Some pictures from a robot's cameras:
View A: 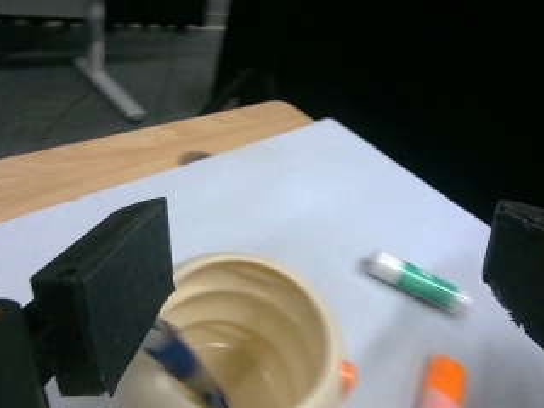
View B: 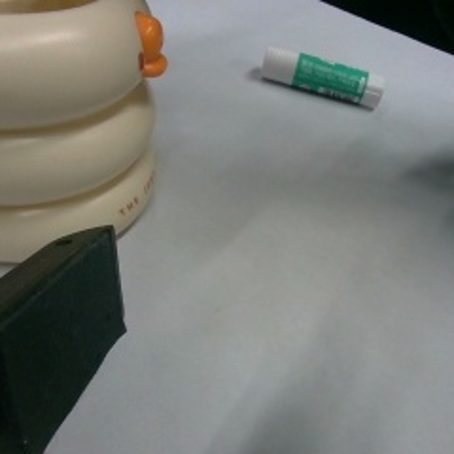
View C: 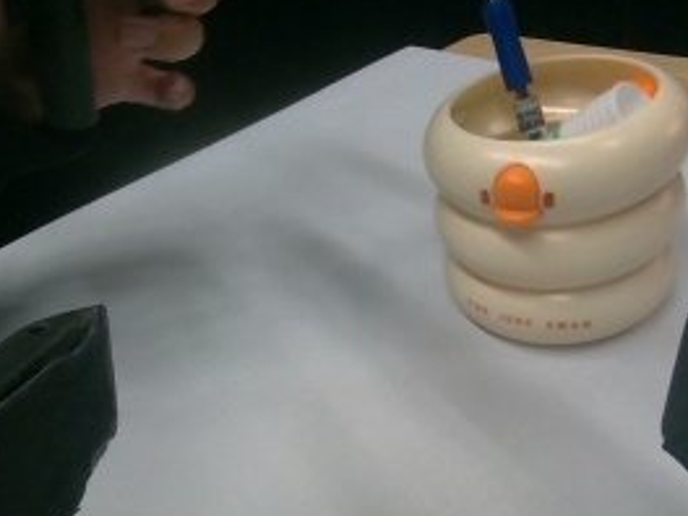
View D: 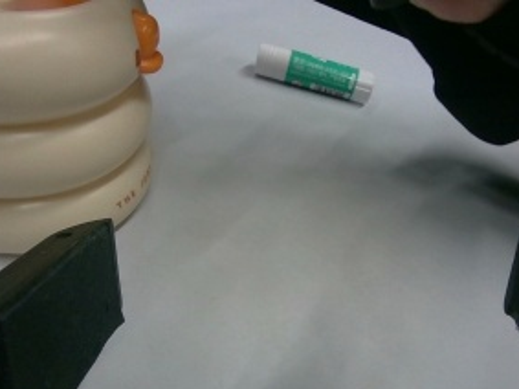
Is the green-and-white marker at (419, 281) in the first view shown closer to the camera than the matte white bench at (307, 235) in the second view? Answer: no
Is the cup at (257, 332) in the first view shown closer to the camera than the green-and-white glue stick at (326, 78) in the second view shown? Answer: yes
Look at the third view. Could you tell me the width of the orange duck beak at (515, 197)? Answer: 0.7 in
